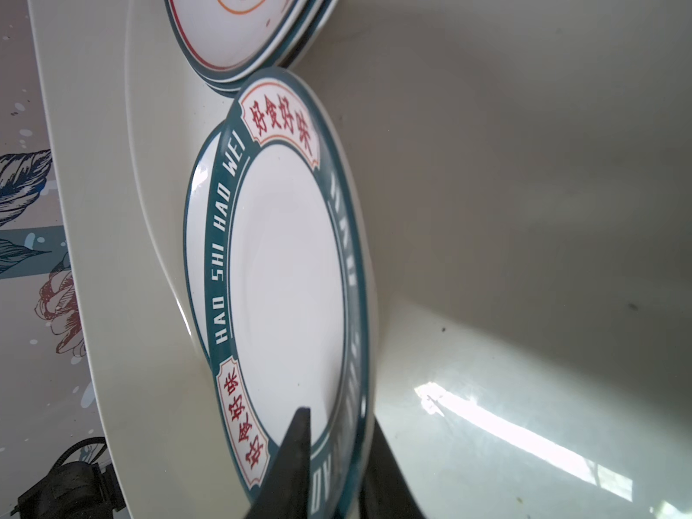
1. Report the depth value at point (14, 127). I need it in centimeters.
I'd estimate 47.3cm.
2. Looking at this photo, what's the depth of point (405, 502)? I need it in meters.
About 0.061m.
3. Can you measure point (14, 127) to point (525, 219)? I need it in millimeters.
Roughly 761mm in a straight line.
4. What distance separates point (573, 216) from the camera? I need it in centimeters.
Approximately 8.7cm.
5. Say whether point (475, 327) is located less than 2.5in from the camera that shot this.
No.
